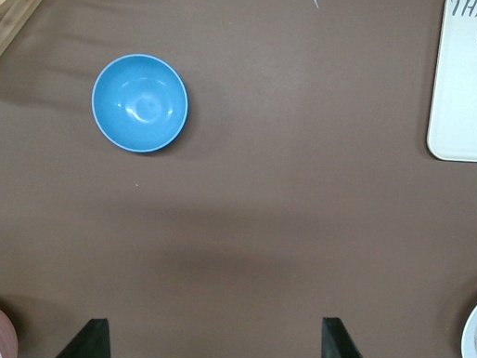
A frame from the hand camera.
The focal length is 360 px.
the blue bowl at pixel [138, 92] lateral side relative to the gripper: left
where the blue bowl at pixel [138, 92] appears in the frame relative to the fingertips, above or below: above
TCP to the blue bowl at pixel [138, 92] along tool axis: 386 mm
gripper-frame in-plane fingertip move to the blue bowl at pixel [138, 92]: left by 140 mm, up by 173 mm
